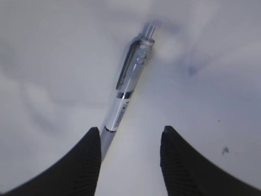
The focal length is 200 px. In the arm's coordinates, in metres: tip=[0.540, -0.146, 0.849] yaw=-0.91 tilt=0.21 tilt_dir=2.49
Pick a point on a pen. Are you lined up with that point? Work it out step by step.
Pen: at (128, 85)
Spot straight below the gripper: (141, 91)
Gap right in the picture ≈ -0.009 m
Gap up in the picture ≈ 0.008 m
Picture right, in the arm's axes = (cos(yaw), sin(yaw)) = (cos(-0.91), sin(-0.91)) = (0.614, -0.790)
Picture up, in the arm's axes = (-sin(yaw), cos(yaw)) = (0.790, 0.614)
Move = gap right * picture right + gap up * picture up = -0.009 * (0.614, -0.790) + 0.008 * (0.790, 0.614) = (0.001, 0.012) m
New position = tip + move = (0.540, -0.146) + (0.001, 0.012) = (0.541, -0.134) m
Distance to move = sqrt(0.001^2 + 0.012^2) = 0.012 m
Lined up (within 0.02 m)? 0.012 < 0.02, so yes
